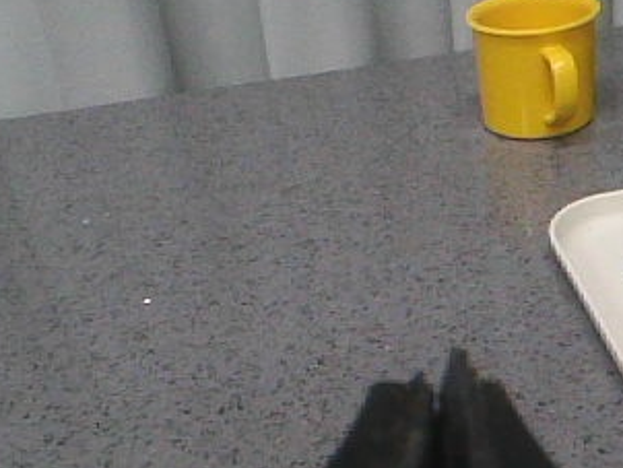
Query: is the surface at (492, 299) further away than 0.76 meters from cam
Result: no
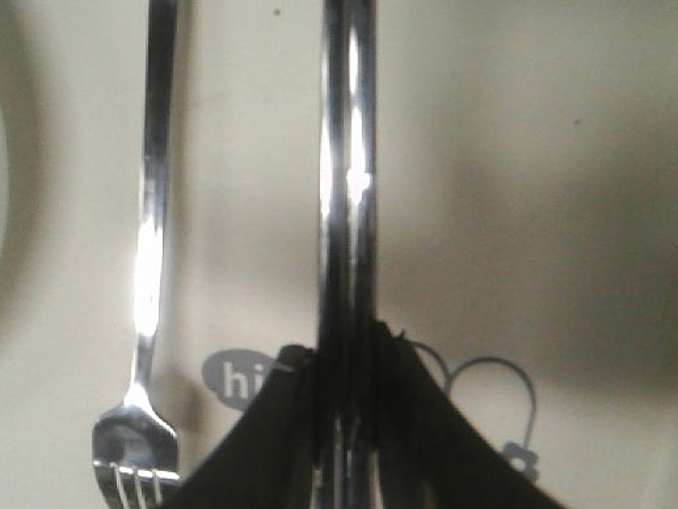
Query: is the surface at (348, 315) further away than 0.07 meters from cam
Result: yes
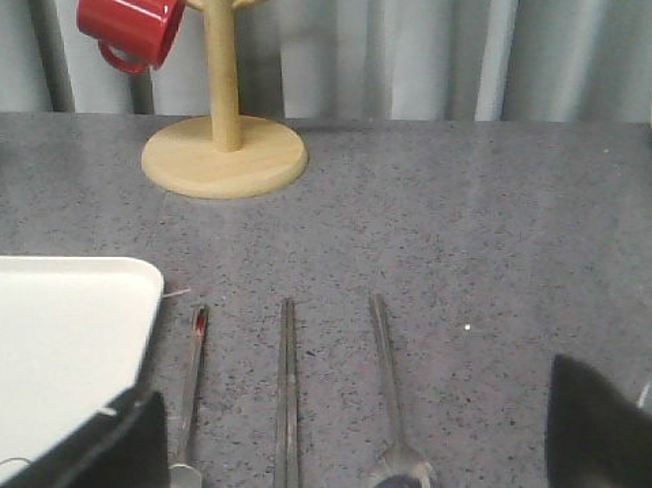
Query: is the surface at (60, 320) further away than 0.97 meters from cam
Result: no
